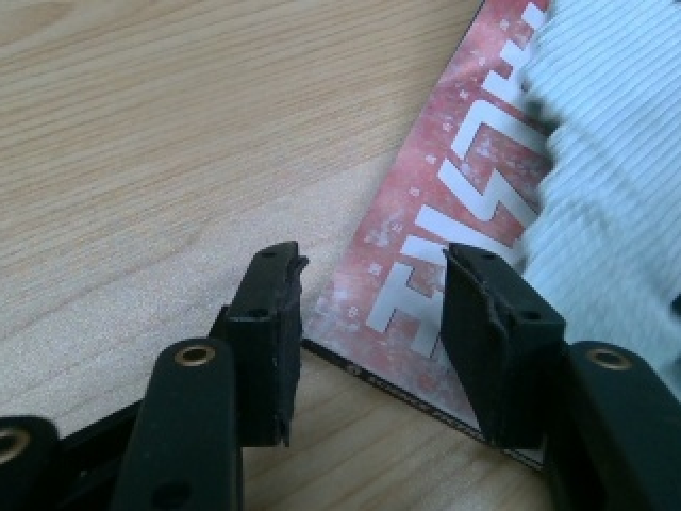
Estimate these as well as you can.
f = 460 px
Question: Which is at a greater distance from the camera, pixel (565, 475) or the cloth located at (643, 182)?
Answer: The cloth located at (643, 182)

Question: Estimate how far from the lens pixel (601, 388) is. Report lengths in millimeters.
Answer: Approx. 62 mm

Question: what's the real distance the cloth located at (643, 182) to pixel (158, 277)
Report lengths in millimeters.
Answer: Approx. 141 mm

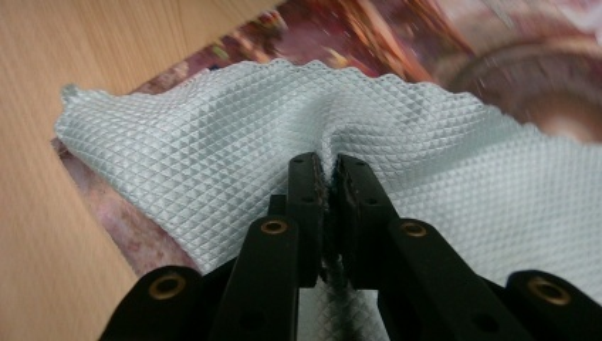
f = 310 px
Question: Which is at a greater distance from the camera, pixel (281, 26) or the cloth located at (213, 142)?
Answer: Pixel (281, 26)

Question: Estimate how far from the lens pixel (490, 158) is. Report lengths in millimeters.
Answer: Approx. 113 mm

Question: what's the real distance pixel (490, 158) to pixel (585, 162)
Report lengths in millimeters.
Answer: Approx. 35 mm

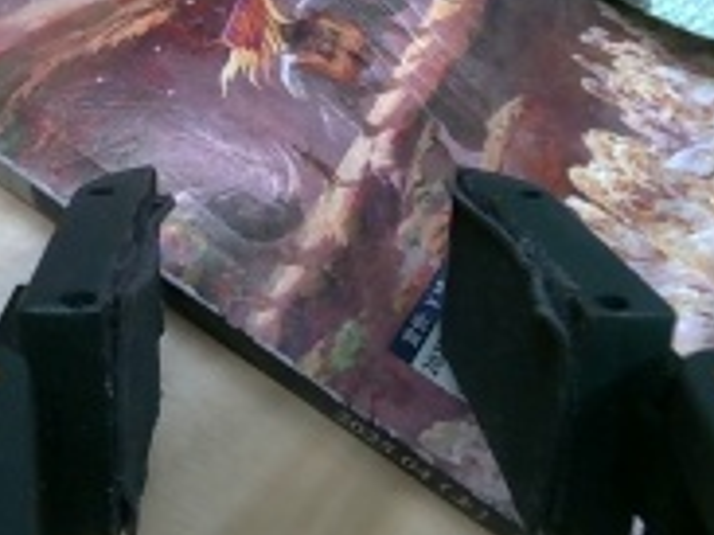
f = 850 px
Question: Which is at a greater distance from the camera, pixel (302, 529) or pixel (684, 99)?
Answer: Pixel (684, 99)

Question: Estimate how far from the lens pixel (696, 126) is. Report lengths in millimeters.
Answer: Approx. 154 mm

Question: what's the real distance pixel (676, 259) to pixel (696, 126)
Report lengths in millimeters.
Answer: Approx. 38 mm

